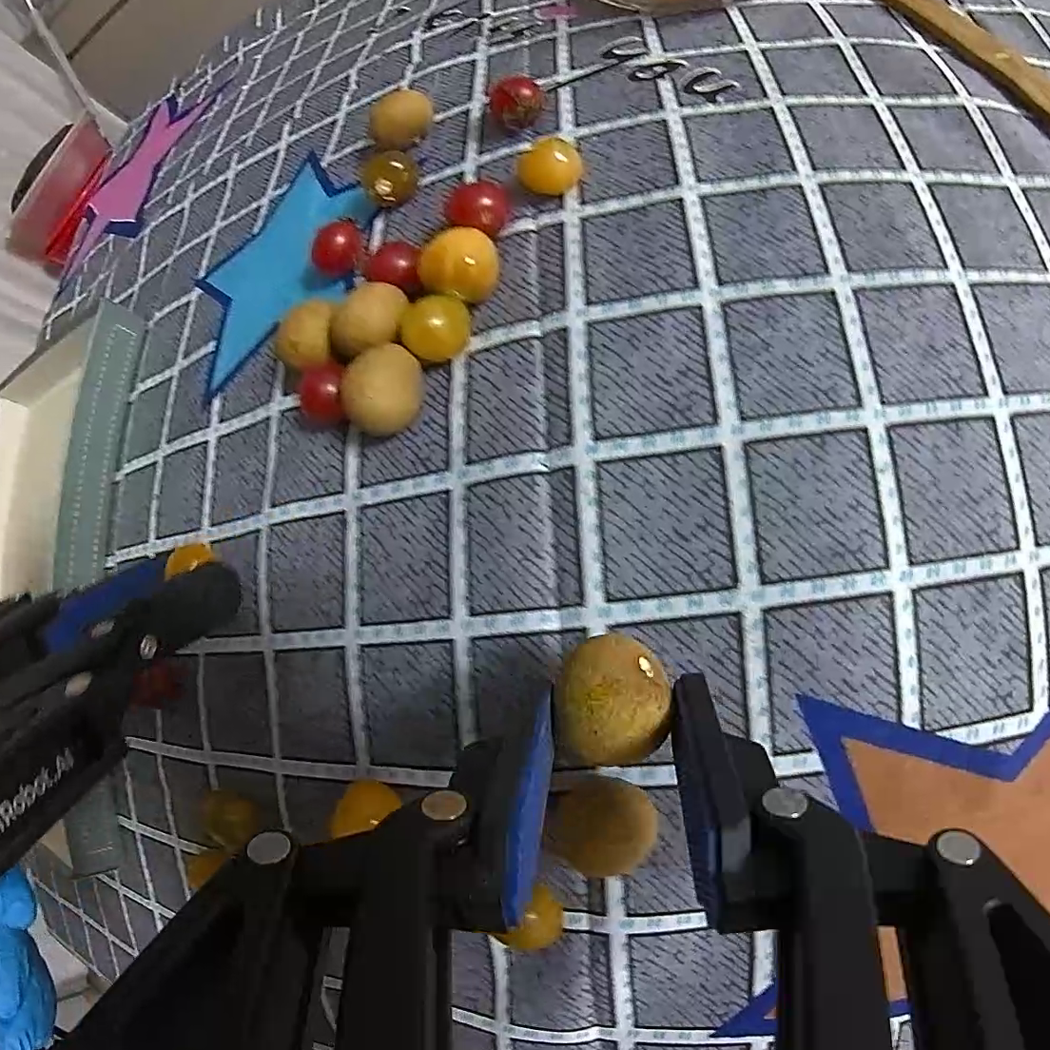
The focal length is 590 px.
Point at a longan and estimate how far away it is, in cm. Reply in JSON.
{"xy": [611, 697], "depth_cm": 10.8}
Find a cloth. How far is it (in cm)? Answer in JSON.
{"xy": [814, 373], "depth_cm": 14.7}
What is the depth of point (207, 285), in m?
0.214
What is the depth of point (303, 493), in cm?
17.7
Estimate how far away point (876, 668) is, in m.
0.133
